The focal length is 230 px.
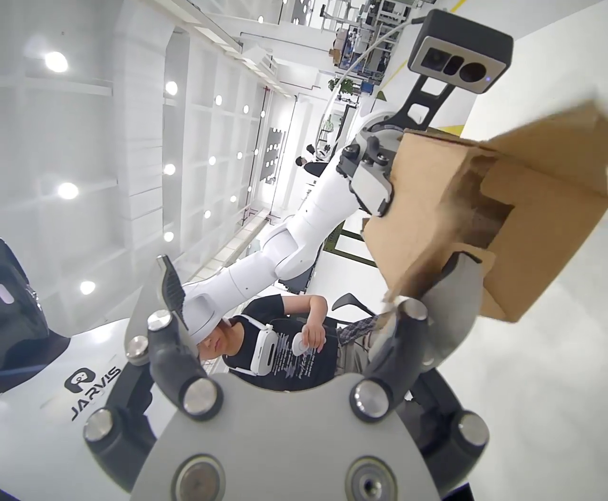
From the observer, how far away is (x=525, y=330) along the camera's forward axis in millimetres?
249

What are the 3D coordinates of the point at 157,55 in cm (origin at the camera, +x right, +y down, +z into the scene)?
(-227.4, -319.7, 351.8)

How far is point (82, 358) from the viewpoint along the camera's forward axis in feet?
1.001

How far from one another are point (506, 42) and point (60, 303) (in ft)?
16.617

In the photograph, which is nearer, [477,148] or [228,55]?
[477,148]

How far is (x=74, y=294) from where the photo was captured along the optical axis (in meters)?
3.521

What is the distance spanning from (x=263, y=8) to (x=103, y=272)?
6845 mm

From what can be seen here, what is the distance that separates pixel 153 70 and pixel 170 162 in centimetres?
156.0

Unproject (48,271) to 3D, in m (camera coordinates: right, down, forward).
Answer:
(-3.586, 0.356, 3.103)

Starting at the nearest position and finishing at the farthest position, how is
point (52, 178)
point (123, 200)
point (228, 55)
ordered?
1. point (52, 178)
2. point (123, 200)
3. point (228, 55)

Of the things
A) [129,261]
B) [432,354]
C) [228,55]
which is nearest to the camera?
[432,354]

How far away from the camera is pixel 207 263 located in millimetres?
6347

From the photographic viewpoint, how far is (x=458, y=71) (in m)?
0.154

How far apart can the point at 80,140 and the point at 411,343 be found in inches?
183.27

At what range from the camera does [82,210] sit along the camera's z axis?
337.0 centimetres

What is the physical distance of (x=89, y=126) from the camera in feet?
10.354

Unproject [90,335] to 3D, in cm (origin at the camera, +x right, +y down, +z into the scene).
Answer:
(-34.9, 15.3, 37.4)

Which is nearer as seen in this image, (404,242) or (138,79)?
(404,242)

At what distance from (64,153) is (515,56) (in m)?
4.571

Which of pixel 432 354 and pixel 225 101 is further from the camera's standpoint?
pixel 225 101

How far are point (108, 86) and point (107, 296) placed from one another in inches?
139.29

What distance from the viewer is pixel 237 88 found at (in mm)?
5479

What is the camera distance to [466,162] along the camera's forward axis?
3.19 inches
